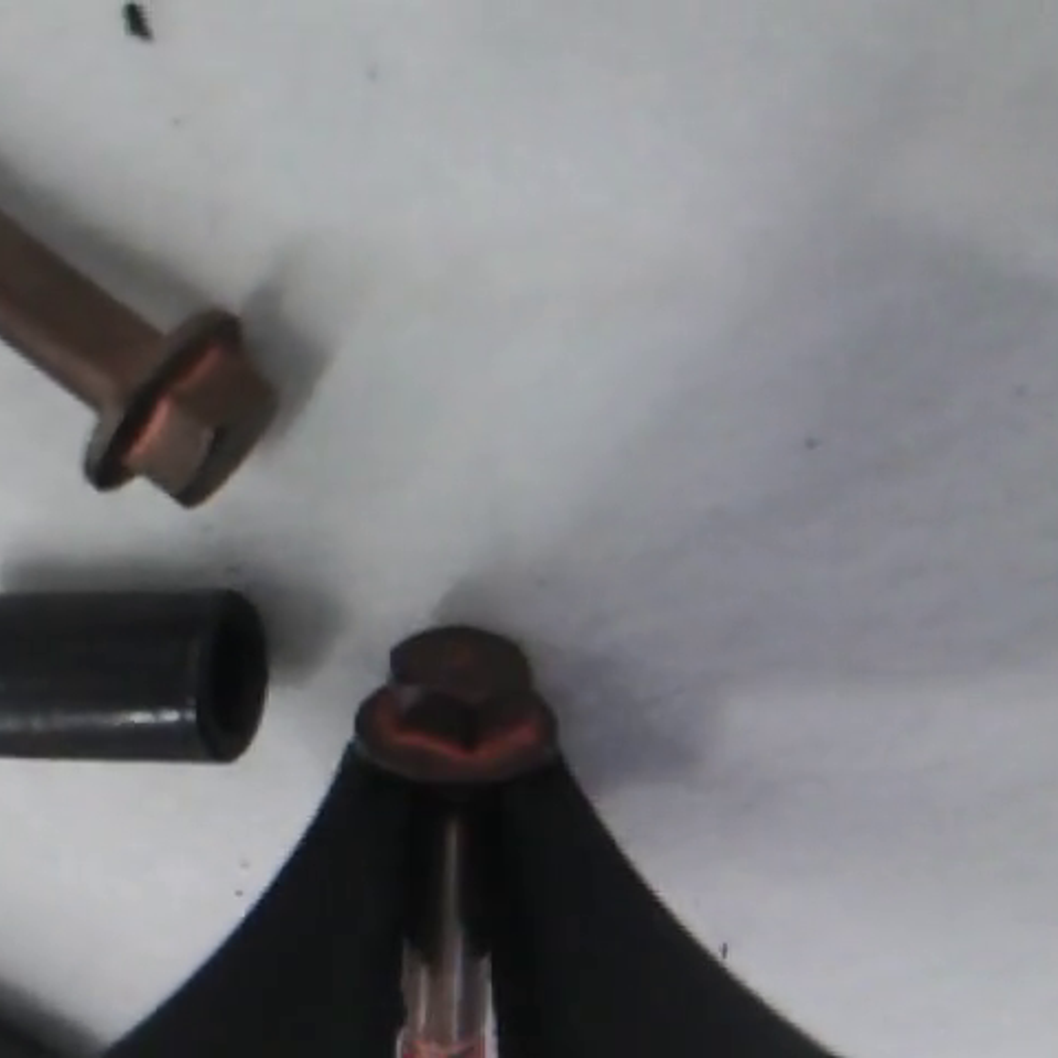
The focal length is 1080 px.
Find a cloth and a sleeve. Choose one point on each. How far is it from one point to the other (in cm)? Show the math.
Cloth: pixel (836, 331), depth: about 9.7 cm
Sleeve: pixel (89, 677), depth: about 11.0 cm
Gap across the image: about 7.9 cm
Depth gap = 11.0 - 9.7 = 1.3 cm
Straight-line distance = sqrt(gap across the image^2 + depth gap^2) = sqrt(7.9^2 + 1.3^2) = 8.0 cm
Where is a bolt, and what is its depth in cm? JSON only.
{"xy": [455, 706], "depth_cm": 10.4}
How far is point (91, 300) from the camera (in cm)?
10.3
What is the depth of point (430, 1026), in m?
0.11
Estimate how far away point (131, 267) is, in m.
0.11
